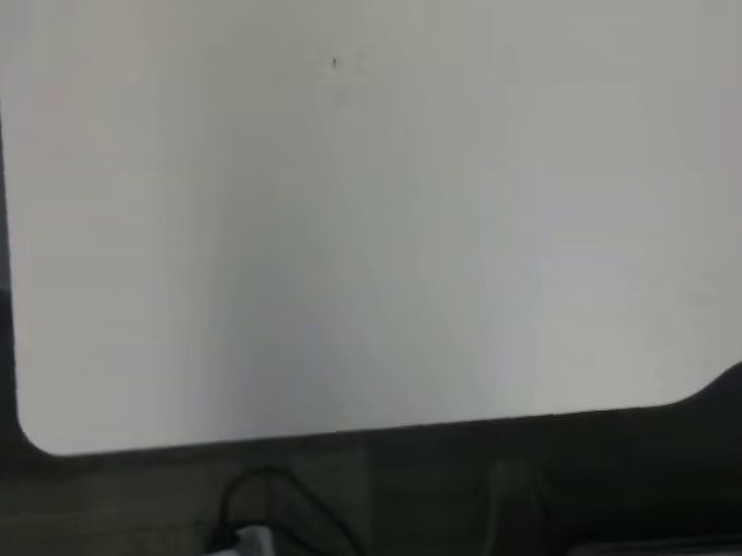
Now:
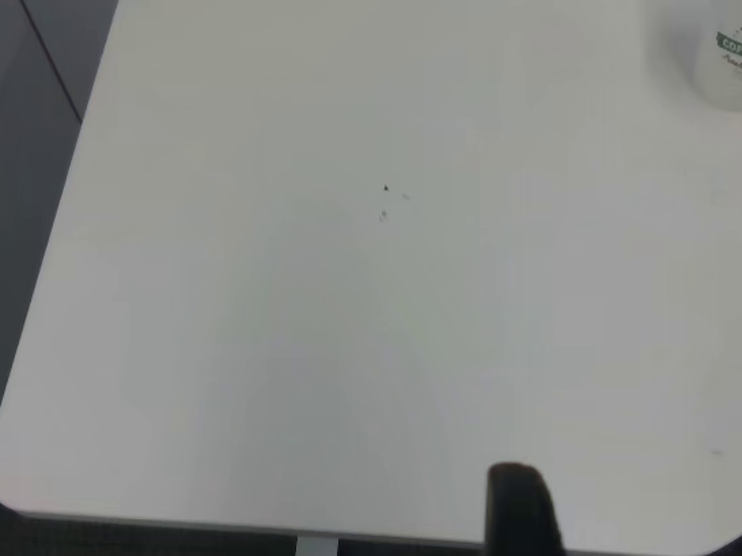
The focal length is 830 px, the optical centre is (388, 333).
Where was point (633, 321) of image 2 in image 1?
[608, 172]
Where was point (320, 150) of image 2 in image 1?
[253, 21]
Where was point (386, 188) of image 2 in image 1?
[334, 58]
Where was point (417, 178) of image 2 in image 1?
[365, 39]
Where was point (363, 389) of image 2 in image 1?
[350, 293]
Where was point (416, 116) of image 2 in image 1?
out of view
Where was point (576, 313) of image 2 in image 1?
[549, 173]
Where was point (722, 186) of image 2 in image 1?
out of view
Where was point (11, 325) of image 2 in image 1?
out of view
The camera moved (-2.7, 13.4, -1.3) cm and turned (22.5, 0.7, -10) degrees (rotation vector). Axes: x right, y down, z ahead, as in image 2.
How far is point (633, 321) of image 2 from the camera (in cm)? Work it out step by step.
Same point in image 1: (608, 172)
Lens distortion: small
Corrected for the turn = (608, 172) rotated by (-22.5, -0.7, 10) degrees = (595, 541)
Shift in y = 541 − 321 = 220 px
Pixels from centre = 541 − 333 = 208 px
Depth = (focal length × move down − pixels from centre × move ahead) / shift = (830 × 13.4 − 208 × (-1.3)) / 220 = (11122 − (-270.4)) / 220 = 11392.4 / 220 = 51.8 cm
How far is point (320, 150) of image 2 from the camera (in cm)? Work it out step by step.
Same point in image 1: (253, 21)
Lens distortion: small
Corrected for the turn = (253, 21) rotated by (-22.5, -0.7, 10) degrees = (277, 341)
Shift in y = 341 − 150 = 191 px
Pixels from centre = 341 − 333 = 8 px
Depth = (focal length × move down − pixels from centre × move ahead) / shift = (830 × 13.4 − 8 × (-1.3)) / 191 = (11122 − (-10.4)) / 191 = 11132.4 / 191 = 58.3 cm
